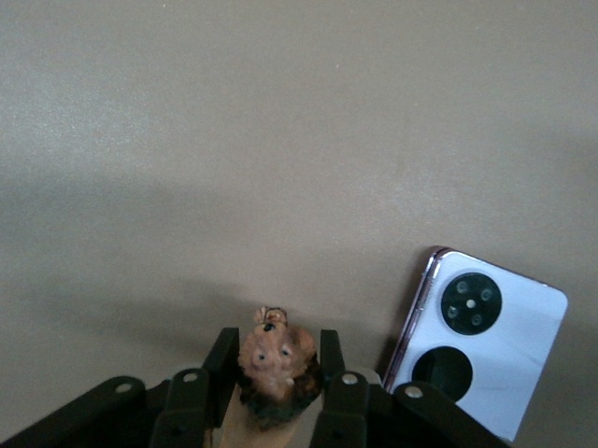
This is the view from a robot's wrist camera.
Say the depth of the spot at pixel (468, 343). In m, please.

0.180 m

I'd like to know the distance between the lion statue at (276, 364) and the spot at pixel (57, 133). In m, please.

0.154 m

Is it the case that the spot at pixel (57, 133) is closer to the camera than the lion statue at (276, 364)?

No

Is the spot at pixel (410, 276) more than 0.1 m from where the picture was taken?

Yes

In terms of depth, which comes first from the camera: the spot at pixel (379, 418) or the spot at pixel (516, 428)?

The spot at pixel (379, 418)

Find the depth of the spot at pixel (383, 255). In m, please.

0.190 m

